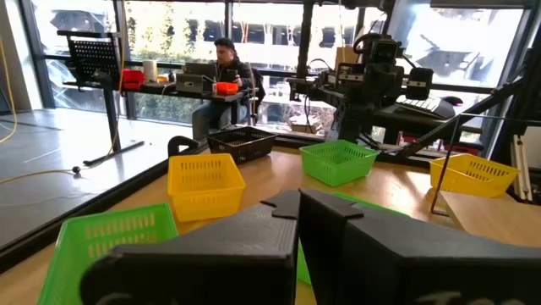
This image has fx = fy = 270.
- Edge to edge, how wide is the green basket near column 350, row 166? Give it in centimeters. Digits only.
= 16.6
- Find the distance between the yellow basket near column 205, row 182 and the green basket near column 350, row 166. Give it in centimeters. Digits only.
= 30.3
